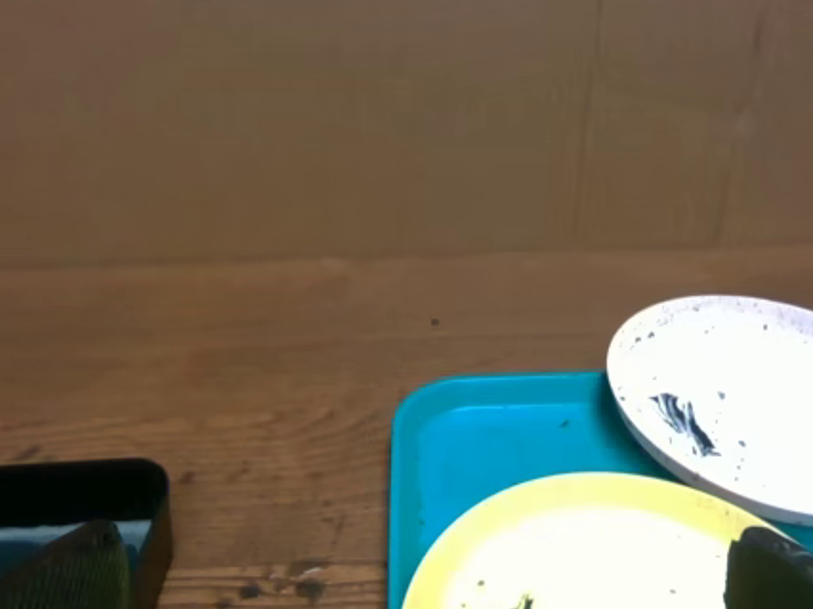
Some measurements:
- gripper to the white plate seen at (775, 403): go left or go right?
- right
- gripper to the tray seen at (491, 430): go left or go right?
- right
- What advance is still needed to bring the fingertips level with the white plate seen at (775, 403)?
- 25.0 centimeters
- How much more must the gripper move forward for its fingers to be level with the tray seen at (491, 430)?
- 24.2 centimeters
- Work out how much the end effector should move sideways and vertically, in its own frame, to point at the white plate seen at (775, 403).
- 21.2 centimeters to the right; 13.1 centimeters down
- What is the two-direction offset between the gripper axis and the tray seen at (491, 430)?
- 3.8 centimeters to the right; 14.4 centimeters down
